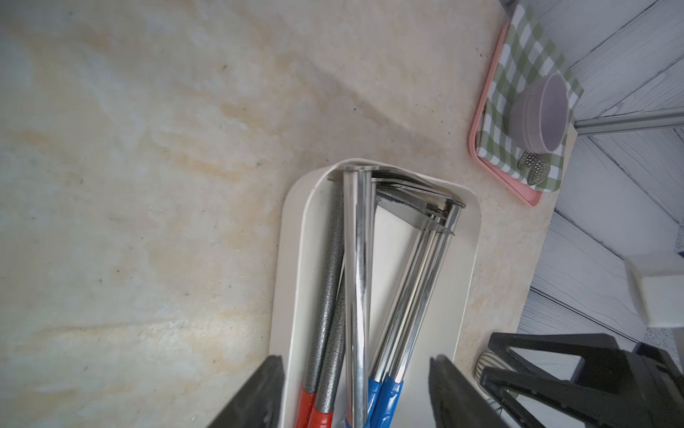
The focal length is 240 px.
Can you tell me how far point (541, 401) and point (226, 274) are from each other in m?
0.261

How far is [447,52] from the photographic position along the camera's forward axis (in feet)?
1.116

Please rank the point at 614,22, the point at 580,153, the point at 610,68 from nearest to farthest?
the point at 614,22, the point at 610,68, the point at 580,153

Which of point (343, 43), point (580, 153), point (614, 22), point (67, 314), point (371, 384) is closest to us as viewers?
point (67, 314)

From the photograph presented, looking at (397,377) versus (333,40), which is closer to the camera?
(333,40)

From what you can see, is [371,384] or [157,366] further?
[371,384]

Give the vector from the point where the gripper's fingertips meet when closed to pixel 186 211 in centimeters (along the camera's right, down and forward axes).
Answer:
(-14.1, -5.9, 11.3)

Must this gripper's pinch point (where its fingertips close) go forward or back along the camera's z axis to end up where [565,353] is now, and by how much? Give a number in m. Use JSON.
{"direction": "forward", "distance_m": 0.078}

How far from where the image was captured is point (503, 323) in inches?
24.18

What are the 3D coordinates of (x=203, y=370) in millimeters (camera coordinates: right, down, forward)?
(-145, 139, 239)

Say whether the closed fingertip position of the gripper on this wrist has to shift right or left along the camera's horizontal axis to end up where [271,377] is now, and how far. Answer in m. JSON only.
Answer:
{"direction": "left", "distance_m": 0.027}

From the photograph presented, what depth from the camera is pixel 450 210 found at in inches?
12.13

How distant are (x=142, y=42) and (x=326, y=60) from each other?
0.153m

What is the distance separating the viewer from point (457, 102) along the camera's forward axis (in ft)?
1.210

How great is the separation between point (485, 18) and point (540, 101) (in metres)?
0.147

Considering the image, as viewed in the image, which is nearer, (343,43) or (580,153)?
(343,43)

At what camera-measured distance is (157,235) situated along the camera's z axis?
7.89 inches

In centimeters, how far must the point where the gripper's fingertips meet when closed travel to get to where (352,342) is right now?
14.2

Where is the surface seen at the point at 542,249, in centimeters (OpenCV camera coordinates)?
(57.1, 7.4, 70.0)

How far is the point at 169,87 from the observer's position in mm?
188

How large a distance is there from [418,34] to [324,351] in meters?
0.378

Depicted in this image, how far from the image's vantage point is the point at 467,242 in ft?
1.050

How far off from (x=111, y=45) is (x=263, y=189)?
139mm

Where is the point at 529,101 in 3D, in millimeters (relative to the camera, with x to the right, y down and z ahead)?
(290, -181, 382)

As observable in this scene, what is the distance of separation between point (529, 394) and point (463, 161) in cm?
32.6

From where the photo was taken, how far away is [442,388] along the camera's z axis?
7.4 cm

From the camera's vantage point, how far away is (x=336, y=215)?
0.259 m
